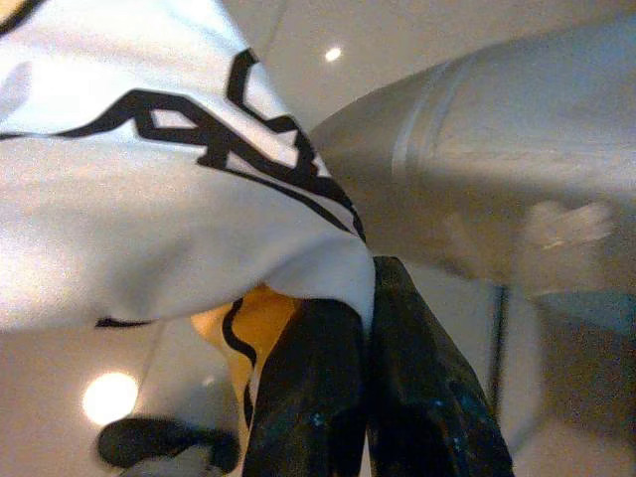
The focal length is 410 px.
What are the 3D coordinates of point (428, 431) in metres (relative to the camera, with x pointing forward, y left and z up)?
(0.057, -0.015, -0.027)

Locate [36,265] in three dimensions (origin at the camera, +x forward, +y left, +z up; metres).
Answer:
(0.067, 0.047, -0.004)

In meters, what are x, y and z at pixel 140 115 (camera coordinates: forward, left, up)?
(0.100, 0.045, 0.031)

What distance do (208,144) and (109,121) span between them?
0.025 m

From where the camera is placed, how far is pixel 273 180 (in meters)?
0.095

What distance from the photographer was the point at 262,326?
0.282ft

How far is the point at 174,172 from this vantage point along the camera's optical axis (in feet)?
0.263

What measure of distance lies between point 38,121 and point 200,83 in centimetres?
4.0

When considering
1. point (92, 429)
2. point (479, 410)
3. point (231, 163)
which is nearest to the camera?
point (479, 410)

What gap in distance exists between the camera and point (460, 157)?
0.157 meters

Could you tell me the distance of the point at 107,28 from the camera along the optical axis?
11.1cm

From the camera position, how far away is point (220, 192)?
7.8 centimetres

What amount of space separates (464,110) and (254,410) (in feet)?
0.467

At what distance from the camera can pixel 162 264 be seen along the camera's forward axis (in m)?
0.073

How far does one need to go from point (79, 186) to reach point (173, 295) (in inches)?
1.07

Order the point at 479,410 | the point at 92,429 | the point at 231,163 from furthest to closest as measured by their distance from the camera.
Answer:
the point at 92,429, the point at 231,163, the point at 479,410

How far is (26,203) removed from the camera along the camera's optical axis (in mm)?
72

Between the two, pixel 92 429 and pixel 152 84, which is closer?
pixel 152 84

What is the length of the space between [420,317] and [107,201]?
6.0cm

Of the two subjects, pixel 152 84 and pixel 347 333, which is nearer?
pixel 347 333

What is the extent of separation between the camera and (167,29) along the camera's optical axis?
4.49 inches

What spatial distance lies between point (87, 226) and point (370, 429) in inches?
2.35
